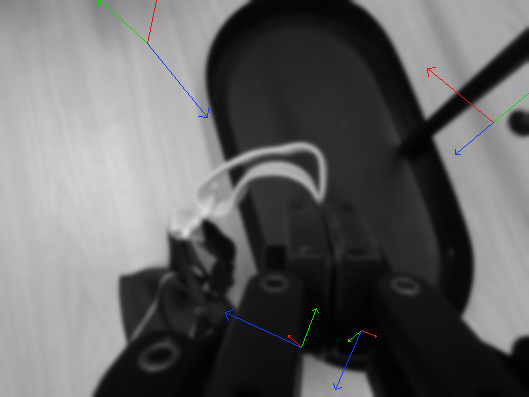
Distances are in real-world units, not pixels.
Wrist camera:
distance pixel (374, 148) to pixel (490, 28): 17 cm
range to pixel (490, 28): 32 cm
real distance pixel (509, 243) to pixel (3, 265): 40 cm
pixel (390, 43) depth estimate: 29 cm
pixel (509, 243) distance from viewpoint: 28 cm
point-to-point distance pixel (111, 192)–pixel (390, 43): 25 cm
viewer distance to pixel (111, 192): 29 cm
